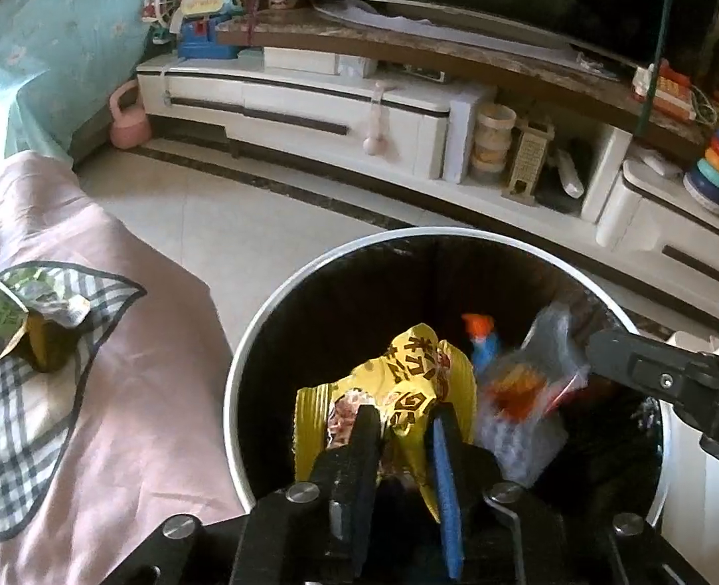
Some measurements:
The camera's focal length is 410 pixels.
> Could you figure out which of the spot at pixel (91,62) and the spot at pixel (685,69) is farther away?
the spot at pixel (91,62)
> how far away is the spot at pixel (234,547) from the camera in this shot
A rough figure will do.
7 cm
> Say the depth of the spot at pixel (434,378). A rough figure will do.
12 cm
> How far does the camera sit from the spot at pixel (315,407)? A rough figure will do.
13 cm
> Given the spot at pixel (315,284) and the spot at pixel (117,105), return the one farther from the camera.
the spot at pixel (117,105)
